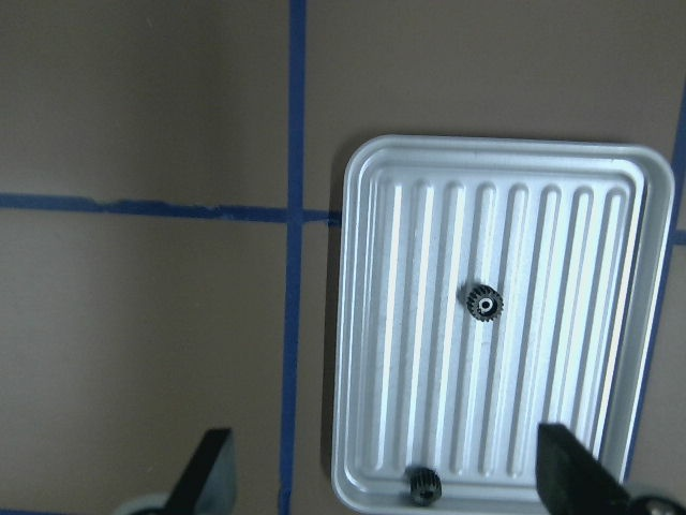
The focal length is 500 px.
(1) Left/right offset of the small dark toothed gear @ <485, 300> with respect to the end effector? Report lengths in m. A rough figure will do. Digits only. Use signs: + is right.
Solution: +0.08
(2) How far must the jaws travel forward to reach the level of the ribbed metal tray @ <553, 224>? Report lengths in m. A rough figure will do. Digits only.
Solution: 0.16
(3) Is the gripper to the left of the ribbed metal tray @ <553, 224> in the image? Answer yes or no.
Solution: Yes.
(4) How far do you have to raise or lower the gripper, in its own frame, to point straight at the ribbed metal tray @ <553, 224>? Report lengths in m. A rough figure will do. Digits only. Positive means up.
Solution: +0.06
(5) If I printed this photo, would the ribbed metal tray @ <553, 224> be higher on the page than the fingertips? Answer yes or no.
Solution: Yes.
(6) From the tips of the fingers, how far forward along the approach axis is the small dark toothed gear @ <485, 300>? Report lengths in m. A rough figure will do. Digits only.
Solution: 0.16
